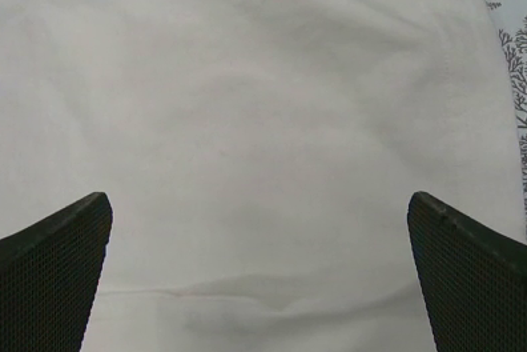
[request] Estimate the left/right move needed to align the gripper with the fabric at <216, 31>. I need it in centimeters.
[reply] 2.0cm to the left
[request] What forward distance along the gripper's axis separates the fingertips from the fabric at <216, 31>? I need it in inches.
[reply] 4.3in
